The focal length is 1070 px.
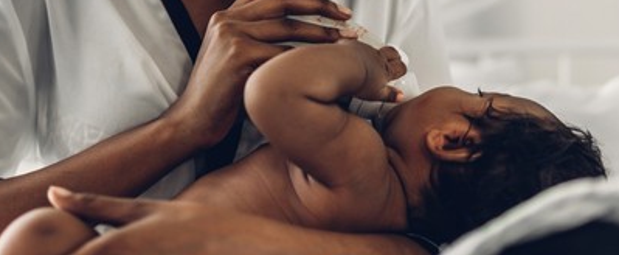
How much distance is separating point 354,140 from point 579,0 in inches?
36.9

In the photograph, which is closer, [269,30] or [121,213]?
[121,213]

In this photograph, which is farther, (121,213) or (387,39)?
(387,39)

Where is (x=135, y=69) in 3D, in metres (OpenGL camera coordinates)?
(-0.17, 0.06, -1.03)

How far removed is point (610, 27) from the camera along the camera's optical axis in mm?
1692

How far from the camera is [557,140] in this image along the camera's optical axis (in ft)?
3.01

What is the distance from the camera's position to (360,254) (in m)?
0.84

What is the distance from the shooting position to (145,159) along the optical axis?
967 millimetres

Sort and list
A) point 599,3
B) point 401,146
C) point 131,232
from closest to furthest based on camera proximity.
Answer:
point 131,232
point 401,146
point 599,3

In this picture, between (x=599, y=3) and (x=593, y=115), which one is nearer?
(x=593, y=115)

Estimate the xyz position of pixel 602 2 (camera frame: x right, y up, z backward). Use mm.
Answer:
(458, 195, -1694)

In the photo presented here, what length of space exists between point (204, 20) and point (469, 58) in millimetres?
695

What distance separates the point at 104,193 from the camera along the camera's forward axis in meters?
0.97

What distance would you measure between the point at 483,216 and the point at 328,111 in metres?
0.17

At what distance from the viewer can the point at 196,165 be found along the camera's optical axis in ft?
3.35

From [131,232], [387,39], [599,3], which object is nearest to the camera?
[131,232]

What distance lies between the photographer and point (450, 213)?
3.02 ft

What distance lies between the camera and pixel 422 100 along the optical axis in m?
0.96

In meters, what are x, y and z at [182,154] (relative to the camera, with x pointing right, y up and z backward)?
(-0.12, -0.02, -0.97)

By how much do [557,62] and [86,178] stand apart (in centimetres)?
98

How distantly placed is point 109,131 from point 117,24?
0.35 feet

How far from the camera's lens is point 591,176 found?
3.09ft

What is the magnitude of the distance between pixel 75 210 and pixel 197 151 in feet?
0.69
